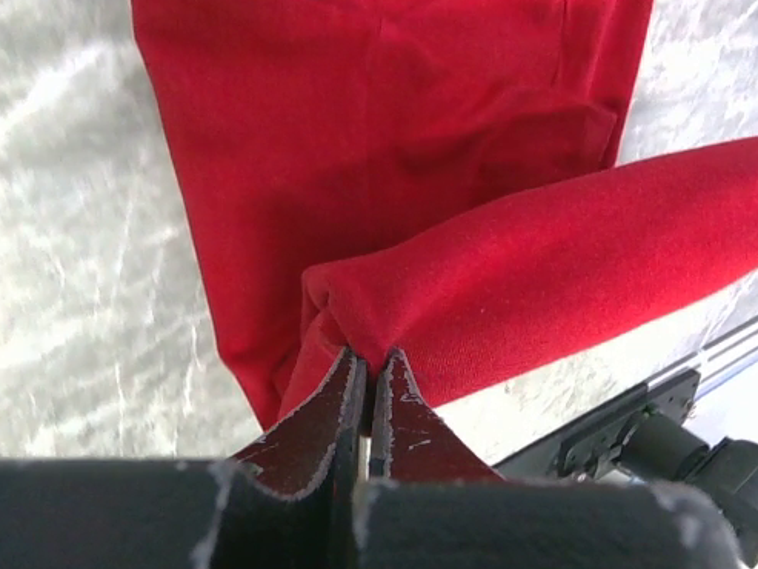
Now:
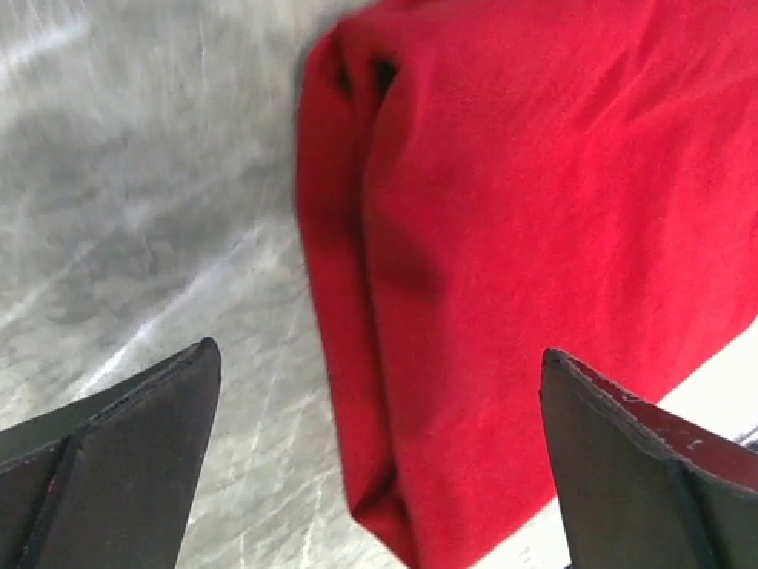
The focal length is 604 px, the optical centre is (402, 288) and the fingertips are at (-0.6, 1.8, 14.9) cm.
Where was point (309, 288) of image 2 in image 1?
[158, 118]
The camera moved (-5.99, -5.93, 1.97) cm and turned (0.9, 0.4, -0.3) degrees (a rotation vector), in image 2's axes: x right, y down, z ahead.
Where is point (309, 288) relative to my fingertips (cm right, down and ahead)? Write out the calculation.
Same point in image 1: (158, 118)
Lens distortion: small
Corrected for the turn = (158, 118) rotated by (-0.9, -0.4, 0.3) degrees = (155, 126)
Shift in y = 126 − 288 = -162 px
Pixels from centre = 126 − 288 = -162 px
Depth = (focal length × move down − pixels from centre × move ahead) ÷ shift = (604 × (-5.93) − (-162) × 1.97) ÷ (-162) = (-3581.72 − (-319.14)) ÷ (-162) = -3262.58 ÷ (-162) = 20.1 cm
Right of the camera = (x − centre x) × depth ÷ focal length = (309 − 402) × 20.1 ÷ 604 = -3.1 cm
Down from the camera = (y − centre y) × depth ÷ focal length = (288 − 288) × 20.1 ÷ 604 = 0.0 cm
Offset = (right, down, depth) − fingertips = (-3.1, 0.0, 20.1) − (-0.6, 1.8, 14.9) = (-2.5, -1.8, 5.2) cm
Would closing now pinch that exact spot? no
